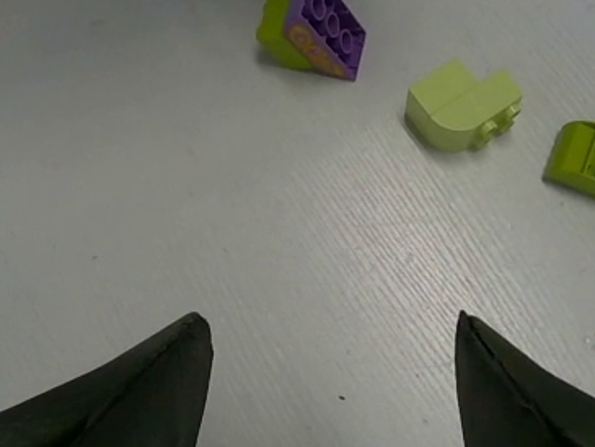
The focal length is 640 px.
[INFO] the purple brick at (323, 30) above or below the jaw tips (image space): above
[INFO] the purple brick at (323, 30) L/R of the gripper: left
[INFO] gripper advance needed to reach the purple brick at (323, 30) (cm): 23
